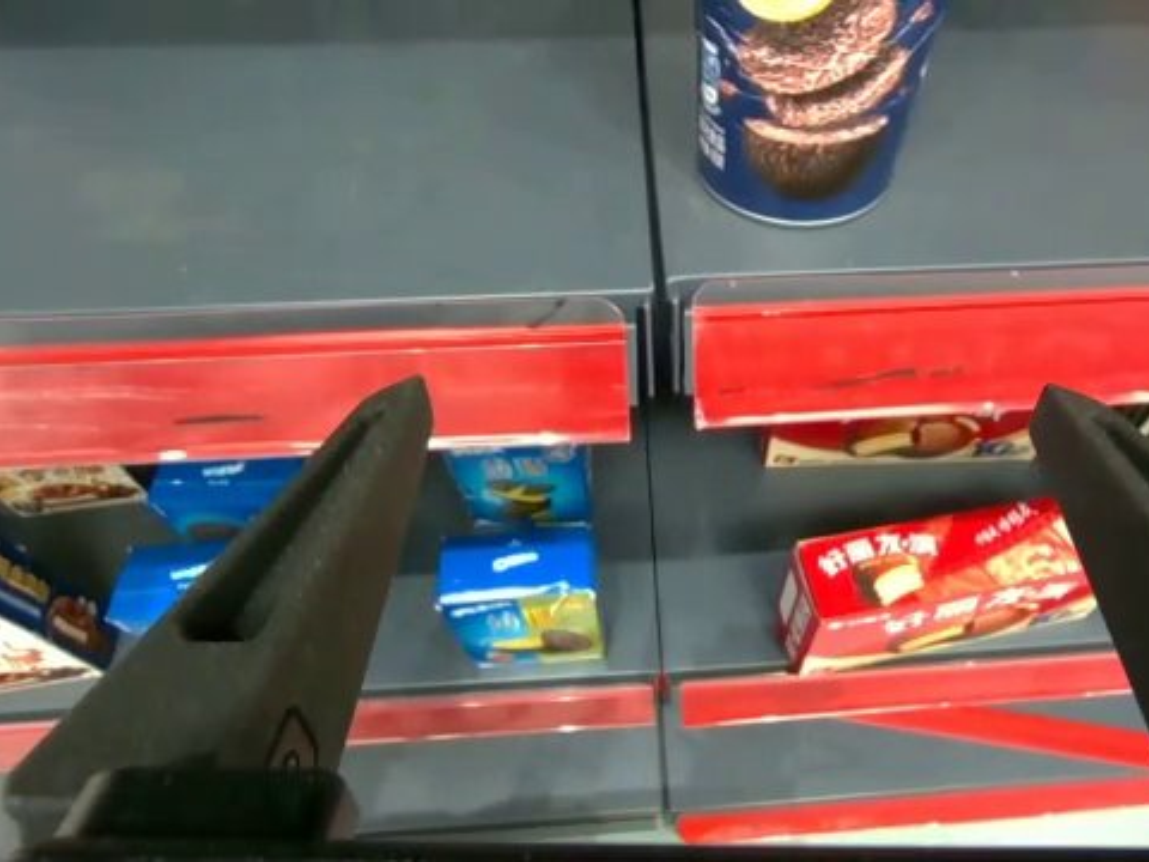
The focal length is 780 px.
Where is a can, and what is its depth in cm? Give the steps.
Pixel: (815, 63)
Edge pixels: (700, 112), (908, 112)
Span in pixels = 908 - 700 = 208 px
Actual span ≈ 5.9 cm
Distance from the camera = focal length * actual span / span in pixels = 780 * 5.9 / 208 = 22.1 cm
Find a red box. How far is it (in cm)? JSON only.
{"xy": [910, 587], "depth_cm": 47.5}
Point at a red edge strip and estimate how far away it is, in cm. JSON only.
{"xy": [606, 707], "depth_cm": 53.7}
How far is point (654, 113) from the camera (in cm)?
27.6
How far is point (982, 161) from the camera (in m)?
0.26
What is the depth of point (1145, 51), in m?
0.29
